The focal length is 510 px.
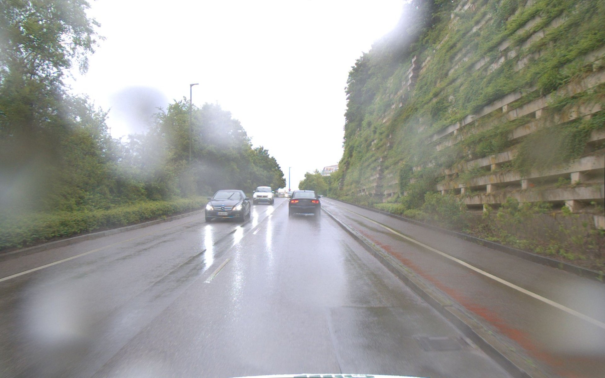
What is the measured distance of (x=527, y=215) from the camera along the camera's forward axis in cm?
1134

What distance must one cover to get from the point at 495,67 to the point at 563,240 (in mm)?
10049

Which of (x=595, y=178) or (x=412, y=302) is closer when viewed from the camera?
(x=412, y=302)

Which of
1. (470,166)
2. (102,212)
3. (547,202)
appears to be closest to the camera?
(547,202)

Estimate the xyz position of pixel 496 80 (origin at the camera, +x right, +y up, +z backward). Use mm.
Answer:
(6535, 3485, -17568)

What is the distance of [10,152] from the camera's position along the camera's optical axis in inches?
591

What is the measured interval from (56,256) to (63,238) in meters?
2.50

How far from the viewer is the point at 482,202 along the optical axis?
53.4 ft

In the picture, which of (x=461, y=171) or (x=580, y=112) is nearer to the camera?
(x=580, y=112)

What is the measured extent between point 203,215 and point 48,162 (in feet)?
38.0

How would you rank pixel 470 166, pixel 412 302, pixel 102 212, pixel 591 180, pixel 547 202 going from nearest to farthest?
pixel 412 302 < pixel 591 180 < pixel 547 202 < pixel 102 212 < pixel 470 166

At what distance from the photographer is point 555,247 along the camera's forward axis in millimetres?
9869

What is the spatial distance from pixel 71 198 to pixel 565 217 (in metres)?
14.3

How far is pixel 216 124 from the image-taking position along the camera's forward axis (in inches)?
1683

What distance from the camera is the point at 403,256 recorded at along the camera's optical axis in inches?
401

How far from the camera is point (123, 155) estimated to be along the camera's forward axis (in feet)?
81.0

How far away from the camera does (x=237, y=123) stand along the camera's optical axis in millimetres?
51072

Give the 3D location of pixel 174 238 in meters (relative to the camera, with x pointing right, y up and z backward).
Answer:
(-3.81, -1.44, -14.57)

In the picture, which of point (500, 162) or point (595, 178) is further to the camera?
point (500, 162)

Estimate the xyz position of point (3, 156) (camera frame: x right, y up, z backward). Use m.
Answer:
(-8.57, 0.80, -14.33)

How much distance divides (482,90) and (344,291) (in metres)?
11.5

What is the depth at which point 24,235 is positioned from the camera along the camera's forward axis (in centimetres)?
1151

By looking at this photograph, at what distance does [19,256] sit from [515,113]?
43.4 feet
